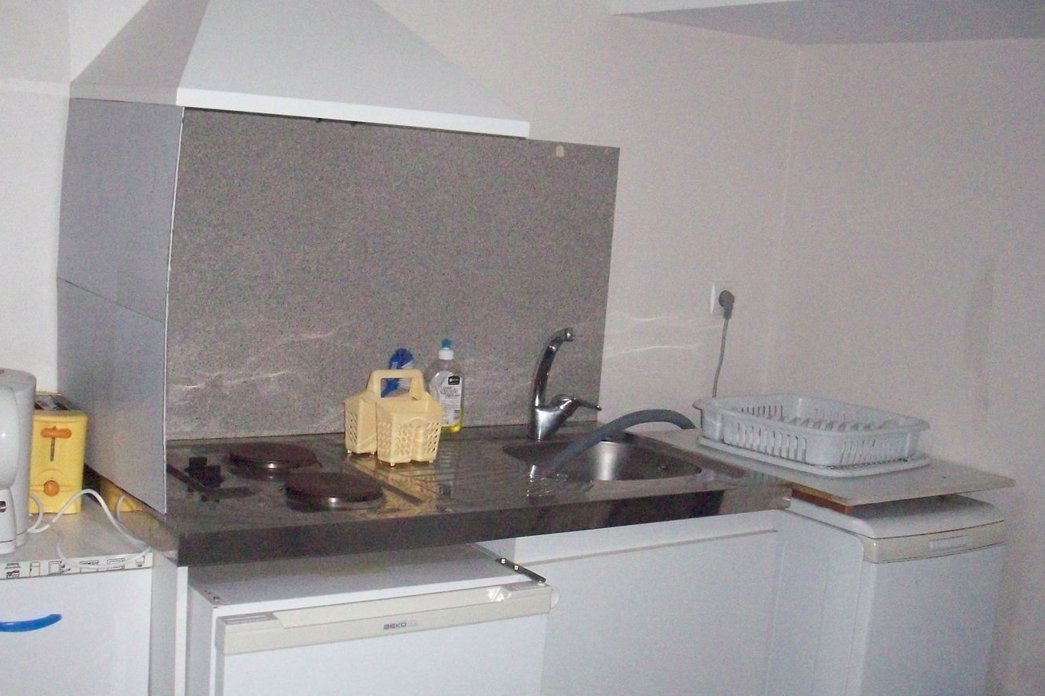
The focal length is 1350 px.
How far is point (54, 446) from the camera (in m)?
2.210
